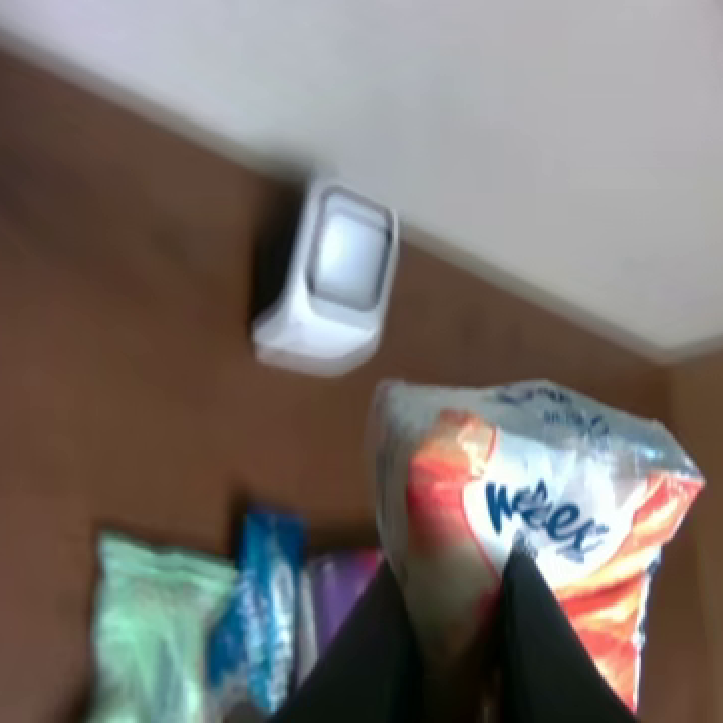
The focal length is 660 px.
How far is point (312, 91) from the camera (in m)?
0.470
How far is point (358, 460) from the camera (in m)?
0.550
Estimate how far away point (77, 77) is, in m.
0.437
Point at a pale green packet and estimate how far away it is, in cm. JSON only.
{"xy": [165, 585], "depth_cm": 39.2}
